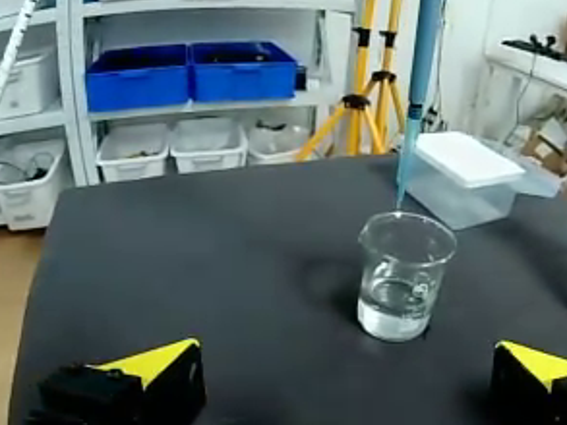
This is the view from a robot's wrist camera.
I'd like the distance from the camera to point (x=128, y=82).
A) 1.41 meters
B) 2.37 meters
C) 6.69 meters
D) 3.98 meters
A
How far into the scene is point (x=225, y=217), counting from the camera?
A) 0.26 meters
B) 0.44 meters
B
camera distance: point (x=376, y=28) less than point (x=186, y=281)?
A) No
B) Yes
A
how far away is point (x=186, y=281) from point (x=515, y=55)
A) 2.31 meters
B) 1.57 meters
A
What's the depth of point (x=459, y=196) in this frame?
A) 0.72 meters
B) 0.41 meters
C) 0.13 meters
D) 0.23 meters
B
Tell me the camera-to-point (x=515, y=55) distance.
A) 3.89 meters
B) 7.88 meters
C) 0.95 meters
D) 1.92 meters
D
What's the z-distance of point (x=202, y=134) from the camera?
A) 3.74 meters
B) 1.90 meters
B
